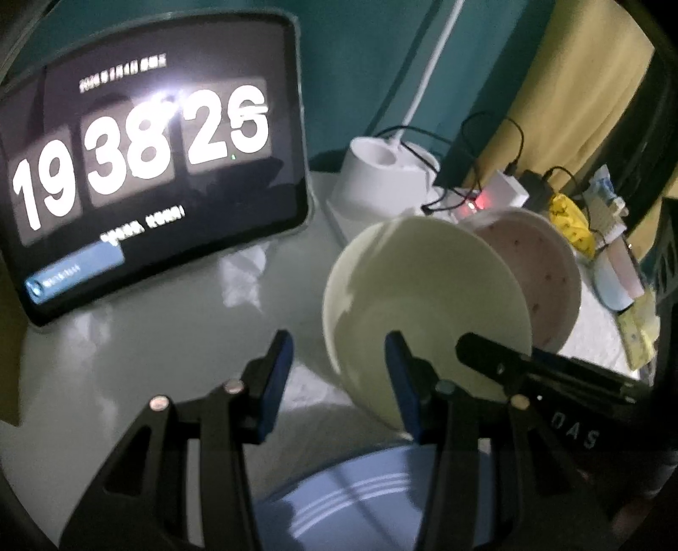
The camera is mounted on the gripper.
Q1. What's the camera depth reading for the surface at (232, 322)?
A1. 15.3 centimetres

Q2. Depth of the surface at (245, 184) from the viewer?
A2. 15.7 centimetres

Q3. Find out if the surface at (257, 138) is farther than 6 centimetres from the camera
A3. yes

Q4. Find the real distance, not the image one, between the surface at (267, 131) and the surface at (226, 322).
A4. 12.7 centimetres

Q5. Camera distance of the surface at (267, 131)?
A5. 15.0 centimetres

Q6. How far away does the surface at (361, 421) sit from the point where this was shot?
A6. 13.6 centimetres

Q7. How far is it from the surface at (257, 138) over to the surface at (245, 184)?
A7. 3.2 centimetres

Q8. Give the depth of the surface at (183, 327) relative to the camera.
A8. 14.2 centimetres

